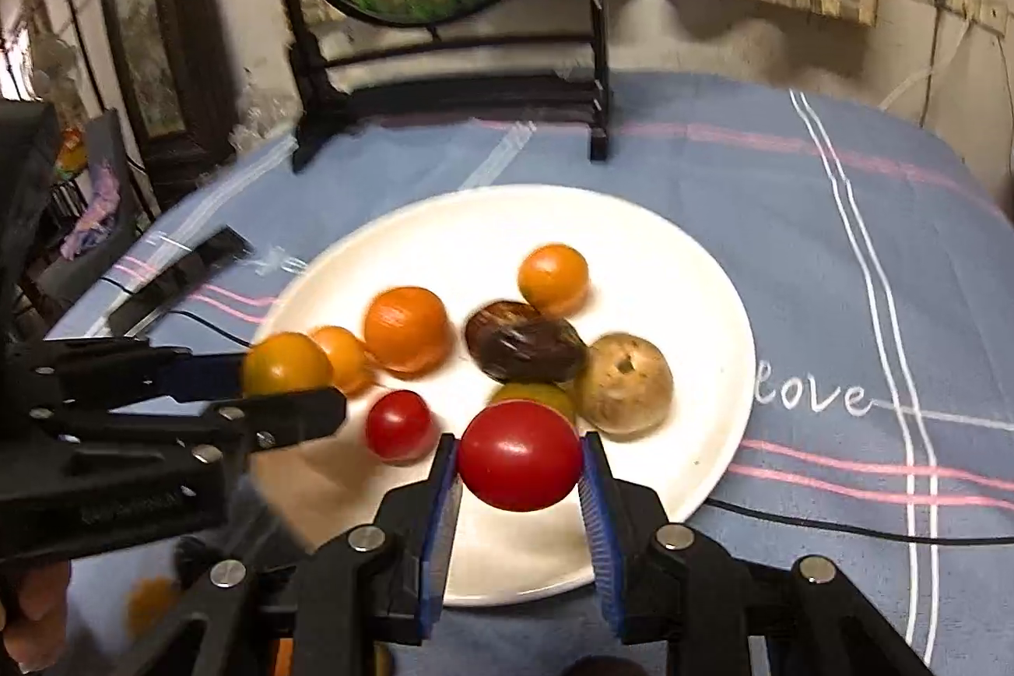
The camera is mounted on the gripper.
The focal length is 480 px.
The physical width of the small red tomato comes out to 2.9 cm.
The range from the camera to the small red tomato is 10.4 cm.
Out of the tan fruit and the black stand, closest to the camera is the tan fruit.
